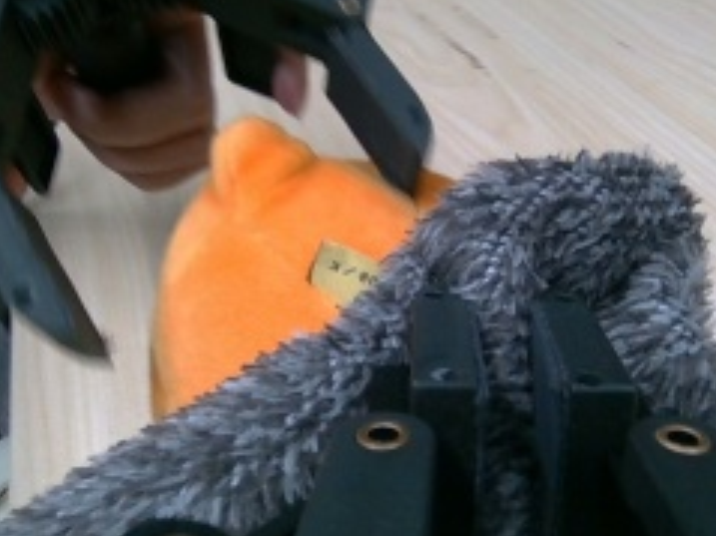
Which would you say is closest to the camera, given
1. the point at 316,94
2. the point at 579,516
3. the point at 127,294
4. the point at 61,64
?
the point at 579,516

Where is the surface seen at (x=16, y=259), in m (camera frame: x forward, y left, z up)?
(0.129, 0.063, 0.002)

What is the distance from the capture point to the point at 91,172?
0.370 m

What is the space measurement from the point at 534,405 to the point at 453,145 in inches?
10.16

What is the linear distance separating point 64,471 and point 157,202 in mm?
147

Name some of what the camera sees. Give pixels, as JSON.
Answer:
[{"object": "fuzzy grey cloth", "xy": [543, 268]}]

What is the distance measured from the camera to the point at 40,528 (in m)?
0.082

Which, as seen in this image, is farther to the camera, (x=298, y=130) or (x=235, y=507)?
(x=298, y=130)

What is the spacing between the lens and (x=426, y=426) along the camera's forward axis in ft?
0.222

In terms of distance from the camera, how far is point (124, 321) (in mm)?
280

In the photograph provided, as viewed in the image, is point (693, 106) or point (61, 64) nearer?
point (61, 64)

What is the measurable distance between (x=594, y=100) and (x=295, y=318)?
258 mm

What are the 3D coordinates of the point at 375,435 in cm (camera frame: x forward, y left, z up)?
(6.9, -0.2, -1.8)

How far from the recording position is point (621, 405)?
6.7 centimetres

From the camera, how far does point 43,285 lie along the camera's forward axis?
125 mm

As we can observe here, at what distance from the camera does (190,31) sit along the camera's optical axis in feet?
0.621

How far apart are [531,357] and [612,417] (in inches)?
0.77

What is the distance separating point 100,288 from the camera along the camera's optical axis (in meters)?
0.298
